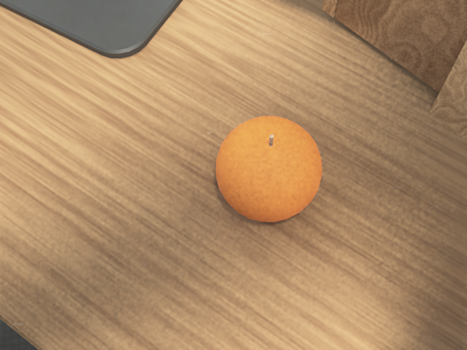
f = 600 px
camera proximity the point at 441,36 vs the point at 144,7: The point at 441,36.
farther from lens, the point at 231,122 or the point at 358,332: The point at 231,122.
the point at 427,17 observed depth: 40 centimetres.
